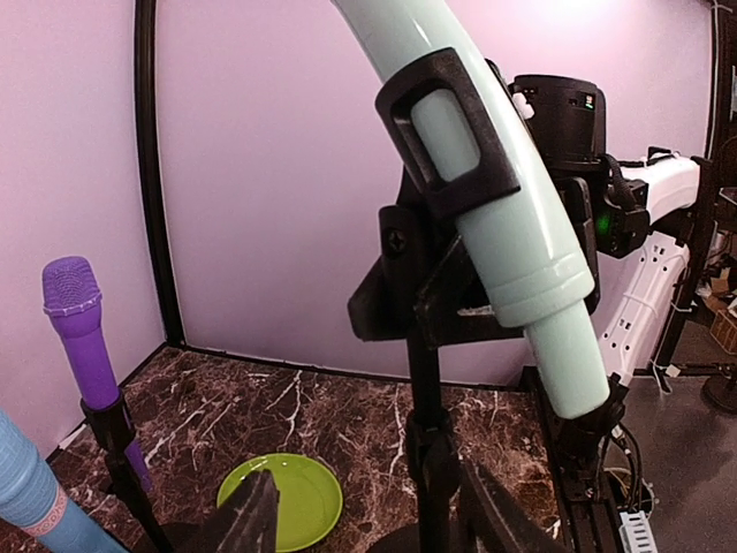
- distance camera to the point at (393,378) (cm): 68.2
- measured depth of the point at (628,156) (cm): 51.7
- line length the point at (529,273) to the point at (628,156) (cm): 60.6
- real distance the point at (350,507) to the point at (393,378) (cm): 28.5
- sensor-to-point at (350,507) distance (cm): 42.5
- Distance (the point at (129,502), the point at (469,234)) (cm): 34.4
- the point at (457,474) camera range (cm): 13.2
- the point at (529,273) z distance from camera (cm): 9.9
